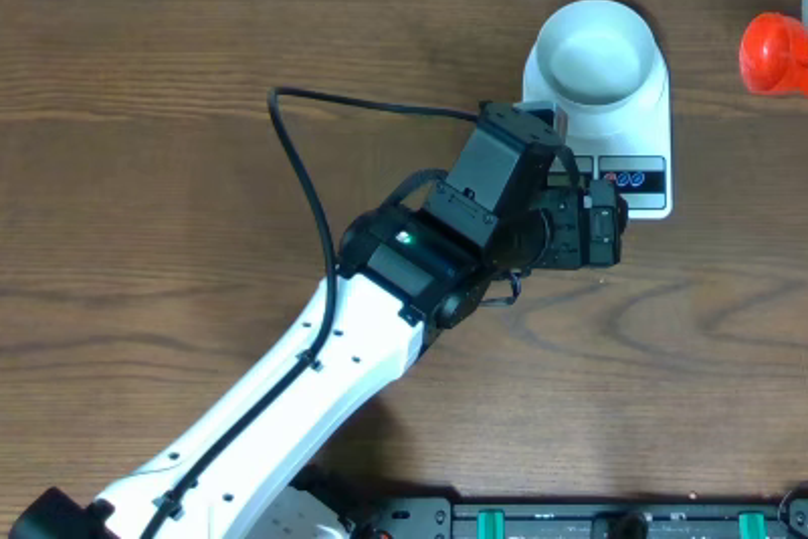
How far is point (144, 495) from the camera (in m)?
0.428
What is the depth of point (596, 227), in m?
0.700
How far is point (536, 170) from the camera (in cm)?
59.3
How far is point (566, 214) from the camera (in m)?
0.688
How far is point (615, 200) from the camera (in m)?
0.697
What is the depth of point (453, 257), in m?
0.549
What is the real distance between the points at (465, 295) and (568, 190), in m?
0.166
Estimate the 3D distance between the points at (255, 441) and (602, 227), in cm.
32.0
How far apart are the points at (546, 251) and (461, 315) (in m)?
0.144
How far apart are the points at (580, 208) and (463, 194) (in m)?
0.128
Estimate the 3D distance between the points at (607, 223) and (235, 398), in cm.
31.6
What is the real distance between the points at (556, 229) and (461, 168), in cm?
13.7
